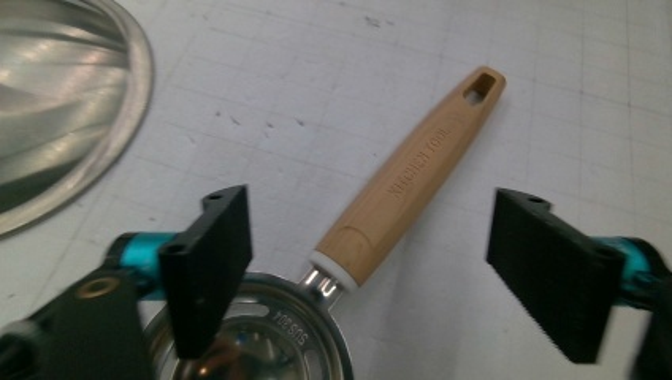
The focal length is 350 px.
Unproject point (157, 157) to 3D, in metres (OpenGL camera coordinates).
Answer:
(-0.078, 0.014, -0.150)

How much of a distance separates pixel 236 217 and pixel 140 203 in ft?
0.236

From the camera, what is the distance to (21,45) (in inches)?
6.35

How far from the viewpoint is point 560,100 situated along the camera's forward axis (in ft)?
0.557

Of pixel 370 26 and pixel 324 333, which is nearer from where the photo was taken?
pixel 324 333

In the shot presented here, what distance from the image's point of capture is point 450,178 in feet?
0.497

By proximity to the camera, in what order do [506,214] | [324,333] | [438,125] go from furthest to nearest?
1. [438,125]
2. [324,333]
3. [506,214]

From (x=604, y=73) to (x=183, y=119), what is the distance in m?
0.213

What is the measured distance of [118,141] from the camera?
0.150 m

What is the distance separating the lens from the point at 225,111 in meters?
0.160

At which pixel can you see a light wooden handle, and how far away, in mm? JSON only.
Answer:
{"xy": [411, 170], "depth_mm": 131}

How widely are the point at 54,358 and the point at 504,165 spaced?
6.34 inches

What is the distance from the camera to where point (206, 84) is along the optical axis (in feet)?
0.543

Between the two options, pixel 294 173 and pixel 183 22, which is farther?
pixel 183 22

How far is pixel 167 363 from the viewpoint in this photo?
0.315 feet

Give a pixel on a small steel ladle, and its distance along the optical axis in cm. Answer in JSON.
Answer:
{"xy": [262, 339], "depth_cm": 11.7}

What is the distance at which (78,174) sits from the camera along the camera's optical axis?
143 millimetres

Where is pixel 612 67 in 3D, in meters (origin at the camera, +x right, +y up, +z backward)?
(0.145, 0.065, -0.179)

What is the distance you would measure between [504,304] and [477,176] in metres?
0.054
